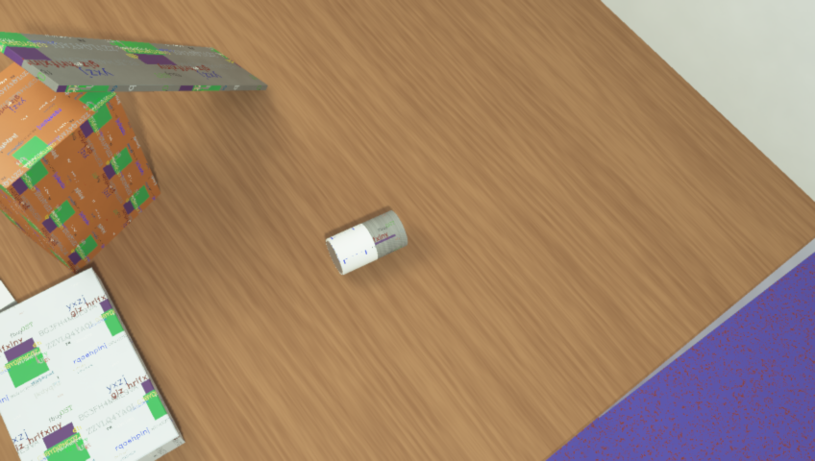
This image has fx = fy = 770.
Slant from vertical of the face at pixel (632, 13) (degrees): 0°
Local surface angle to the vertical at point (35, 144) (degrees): 90°
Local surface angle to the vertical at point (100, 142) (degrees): 0°
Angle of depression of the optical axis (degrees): 63°
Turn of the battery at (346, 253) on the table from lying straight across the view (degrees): 28°
